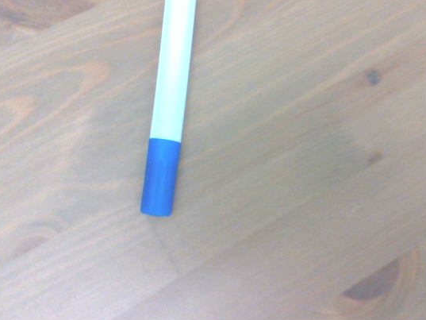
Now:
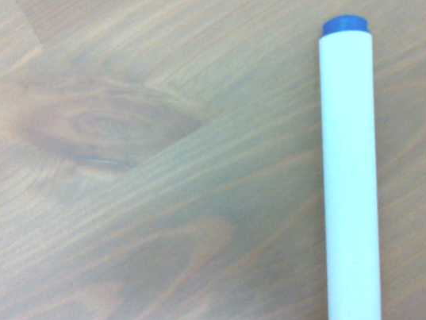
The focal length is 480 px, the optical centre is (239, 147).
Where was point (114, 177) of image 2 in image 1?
[35, 33]
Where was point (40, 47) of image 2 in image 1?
out of view
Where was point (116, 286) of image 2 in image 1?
[32, 98]
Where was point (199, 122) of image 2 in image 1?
[92, 5]
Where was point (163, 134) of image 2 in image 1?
[68, 10]
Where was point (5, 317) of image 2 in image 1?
out of view
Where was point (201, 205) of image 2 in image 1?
[90, 54]
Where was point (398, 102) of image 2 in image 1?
[216, 4]
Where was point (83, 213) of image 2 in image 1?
[13, 53]
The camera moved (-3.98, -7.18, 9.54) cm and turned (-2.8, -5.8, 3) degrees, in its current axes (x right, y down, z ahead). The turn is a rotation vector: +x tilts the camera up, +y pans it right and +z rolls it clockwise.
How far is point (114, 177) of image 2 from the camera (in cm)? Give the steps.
Same point in image 1: (35, 33)
Lens distortion: small
With the camera's turn undone = (35, 33) rotated by (2.8, 5.8, -3) degrees = (82, 22)
Parallax in y = 22 - 177 = -155 px
Pixels from centre = 22 - 147 = -125 px
Depth = (focal length · move down - pixels from centre · move ahead) / parallax = (480 · (-7.18) - (-125) · 9.54) / (-155) = (-3446.4 - (-1192.5)) / (-155) = -2253.9 / (-155) = 14.5 cm
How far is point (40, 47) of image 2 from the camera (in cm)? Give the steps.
Same point in image 1: out of view, so can't triangulate
Depth by eye ≈ 15.0 cm
